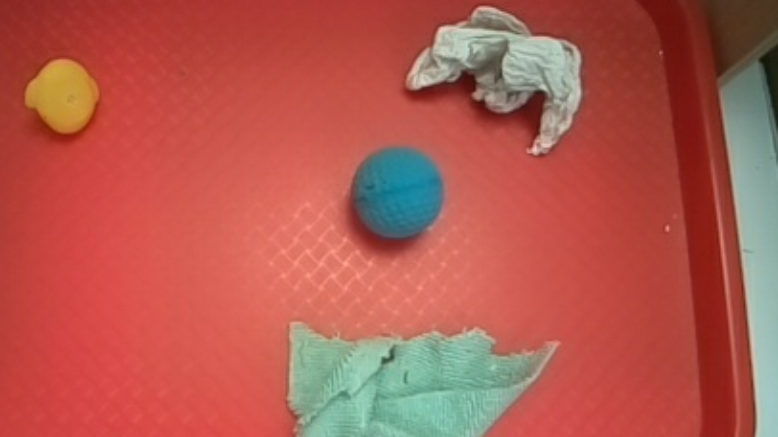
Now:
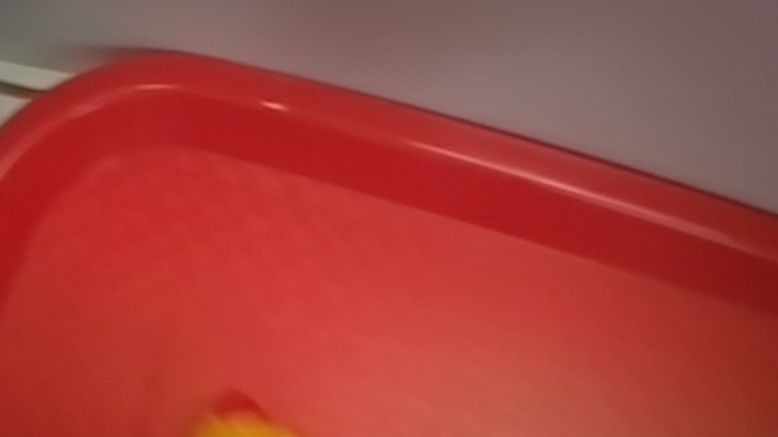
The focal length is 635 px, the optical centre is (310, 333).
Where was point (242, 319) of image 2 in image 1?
[54, 45]
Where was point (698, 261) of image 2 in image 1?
out of view
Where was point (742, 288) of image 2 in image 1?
out of view
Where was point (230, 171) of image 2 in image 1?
out of view
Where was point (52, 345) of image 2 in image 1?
out of view
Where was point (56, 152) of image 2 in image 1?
out of view
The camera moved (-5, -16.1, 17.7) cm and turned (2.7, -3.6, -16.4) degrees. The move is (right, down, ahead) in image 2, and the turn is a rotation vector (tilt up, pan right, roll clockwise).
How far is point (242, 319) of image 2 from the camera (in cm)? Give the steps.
In image 1: (54, 45)
Lens distortion: too large to triangulate
Depth ~ 16.2 cm
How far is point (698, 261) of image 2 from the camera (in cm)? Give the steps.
In image 1: out of view, so can't triangulate
Depth ~ 15.9 cm
